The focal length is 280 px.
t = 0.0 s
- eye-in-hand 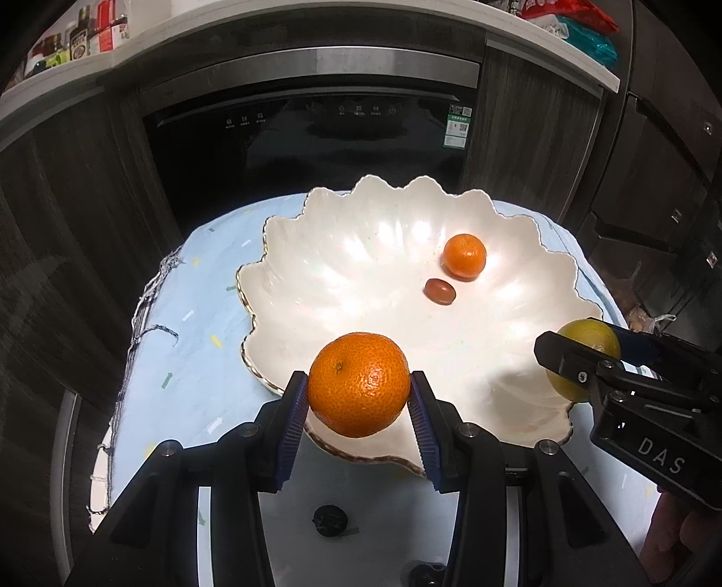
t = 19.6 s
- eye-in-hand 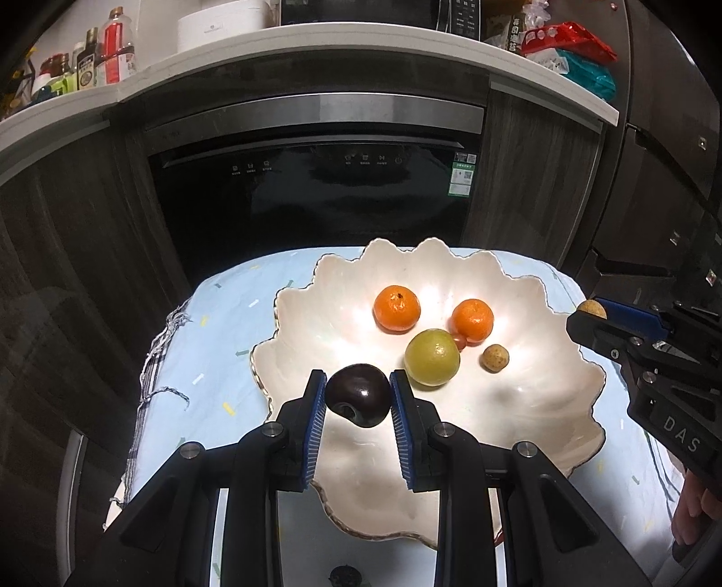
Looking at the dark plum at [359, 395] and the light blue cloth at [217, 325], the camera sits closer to the dark plum.
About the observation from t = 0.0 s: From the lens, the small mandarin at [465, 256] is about 242 mm away.
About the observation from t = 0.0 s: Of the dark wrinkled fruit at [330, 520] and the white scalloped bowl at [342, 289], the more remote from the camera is the white scalloped bowl.
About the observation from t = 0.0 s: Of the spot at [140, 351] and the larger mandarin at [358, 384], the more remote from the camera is the spot at [140, 351].
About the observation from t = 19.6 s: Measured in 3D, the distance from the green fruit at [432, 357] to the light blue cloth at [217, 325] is 227 mm.
